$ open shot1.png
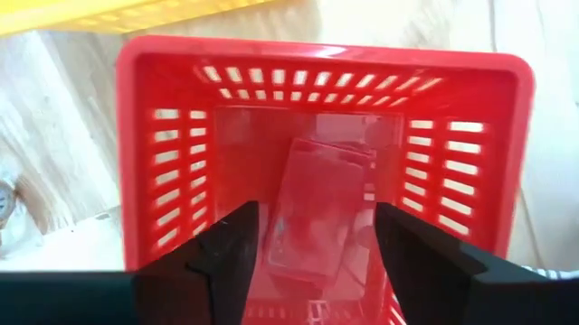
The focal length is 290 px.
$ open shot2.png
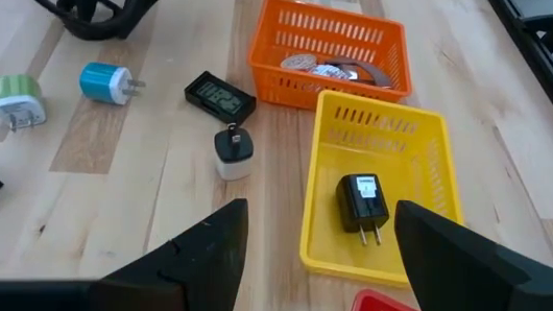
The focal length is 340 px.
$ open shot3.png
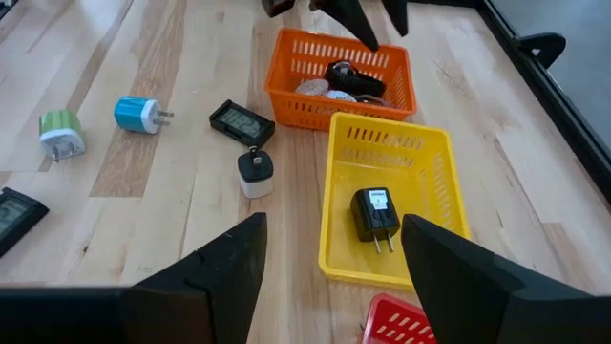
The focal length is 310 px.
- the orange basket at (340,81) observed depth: 14 in.
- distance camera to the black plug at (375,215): 10 in.
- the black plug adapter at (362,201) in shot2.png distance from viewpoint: 10 in.
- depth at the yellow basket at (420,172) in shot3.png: 13 in.
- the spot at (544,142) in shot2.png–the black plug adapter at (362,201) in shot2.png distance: 10 in.
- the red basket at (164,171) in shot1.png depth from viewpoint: 4 in.
